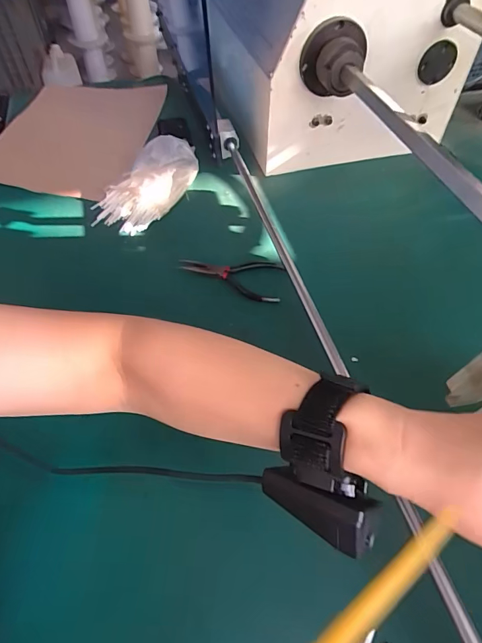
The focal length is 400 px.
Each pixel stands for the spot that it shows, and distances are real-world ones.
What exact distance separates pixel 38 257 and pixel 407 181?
539 mm

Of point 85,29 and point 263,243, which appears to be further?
point 85,29

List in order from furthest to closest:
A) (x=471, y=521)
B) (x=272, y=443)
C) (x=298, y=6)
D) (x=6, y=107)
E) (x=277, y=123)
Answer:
(x=6, y=107) → (x=277, y=123) → (x=298, y=6) → (x=272, y=443) → (x=471, y=521)

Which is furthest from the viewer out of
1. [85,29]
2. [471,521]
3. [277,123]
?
[85,29]

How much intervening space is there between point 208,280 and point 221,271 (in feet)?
0.061

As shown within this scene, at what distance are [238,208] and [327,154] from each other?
7.07 inches

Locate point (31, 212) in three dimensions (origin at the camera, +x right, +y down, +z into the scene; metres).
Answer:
(-0.302, -0.157, 0.576)

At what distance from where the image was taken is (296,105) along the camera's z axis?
558mm

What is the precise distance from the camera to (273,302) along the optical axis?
1.540ft

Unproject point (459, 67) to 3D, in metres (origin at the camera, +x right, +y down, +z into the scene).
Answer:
(0.313, -0.365, 0.574)

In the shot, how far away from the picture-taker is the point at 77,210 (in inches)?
23.00

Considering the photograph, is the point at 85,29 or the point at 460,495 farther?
the point at 85,29

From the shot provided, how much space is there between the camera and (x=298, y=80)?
0.530 metres

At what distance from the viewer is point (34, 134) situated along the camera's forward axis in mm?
721

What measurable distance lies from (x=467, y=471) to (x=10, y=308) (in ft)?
0.895

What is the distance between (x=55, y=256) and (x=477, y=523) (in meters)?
0.539

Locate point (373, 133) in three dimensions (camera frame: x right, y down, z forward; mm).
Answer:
(208, -295, 627)

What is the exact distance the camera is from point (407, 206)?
0.599 metres

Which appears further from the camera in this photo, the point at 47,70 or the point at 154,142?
the point at 47,70

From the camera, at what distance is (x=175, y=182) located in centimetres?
58.8

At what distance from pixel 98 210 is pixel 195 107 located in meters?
0.296

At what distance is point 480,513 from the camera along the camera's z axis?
17.1 cm

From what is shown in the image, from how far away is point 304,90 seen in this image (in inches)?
21.38
